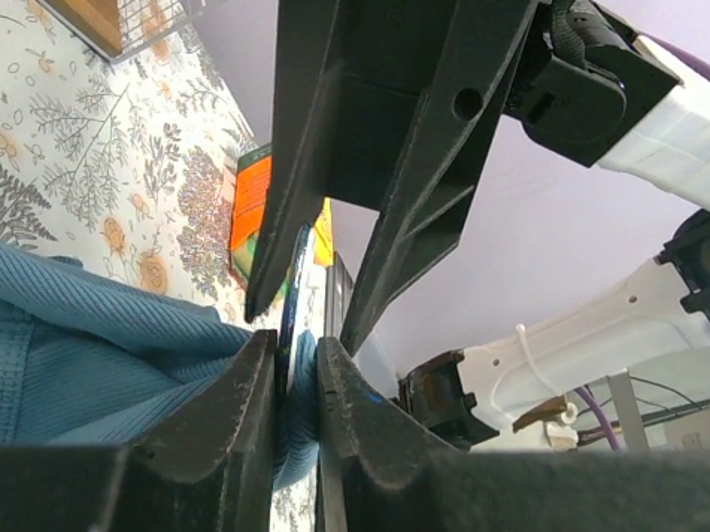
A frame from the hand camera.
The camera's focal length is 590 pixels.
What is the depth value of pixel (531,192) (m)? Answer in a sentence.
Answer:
It's roughly 0.749 m from the lens.
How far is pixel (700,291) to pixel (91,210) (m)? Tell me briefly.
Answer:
About 0.416 m.
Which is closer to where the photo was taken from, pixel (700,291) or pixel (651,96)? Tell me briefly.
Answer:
Closer: pixel (651,96)
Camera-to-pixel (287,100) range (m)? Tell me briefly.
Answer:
Around 0.177 m.
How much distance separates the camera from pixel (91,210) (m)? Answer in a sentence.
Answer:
That's 0.325 m.
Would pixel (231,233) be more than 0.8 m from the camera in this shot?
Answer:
no
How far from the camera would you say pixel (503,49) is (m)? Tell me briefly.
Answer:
Somewhere near 0.164 m.
